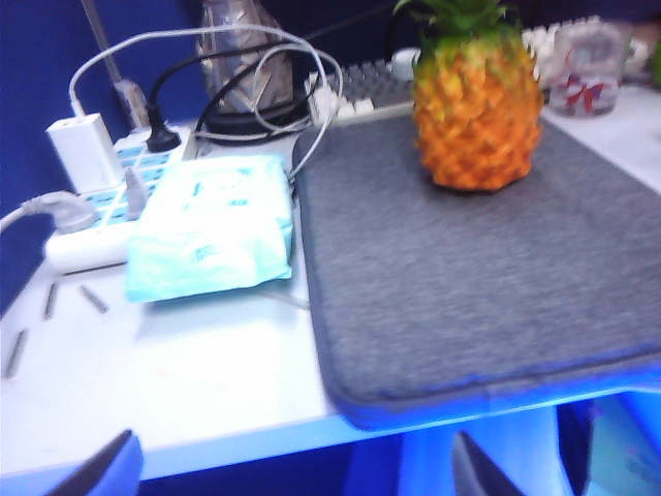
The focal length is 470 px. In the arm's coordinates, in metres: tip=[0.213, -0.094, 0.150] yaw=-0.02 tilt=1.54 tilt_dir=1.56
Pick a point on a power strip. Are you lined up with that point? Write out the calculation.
Power strip: pixel (99, 245)
Going straight down, the gripper lands: below the picture
Error right in the picture: about -0.219 m
Error up in the picture: about 0.287 m
Picture right, in the arm's axes = (cos(yaw), sin(yaw)) = (cos(-0.02), sin(-0.02)) = (1.000, -0.020)
Picture up, in the arm's axes = (-sin(yaw), cos(yaw)) = (0.020, 1.000)
Move = error right * picture right + error up * picture up = -0.219 * (1.000, -0.020) + 0.287 * (0.020, 1.000) = (-0.213, 0.291) m
Goal = tip + move = (0.213, -0.094) + (-0.213, 0.291) = (0.000, 0.197) m
Length of the move = sqrt((-0.213)^2 + 0.291^2) = 0.361 m
Lined up (within 0.02 m)? 0.361 >= 0.02, so no
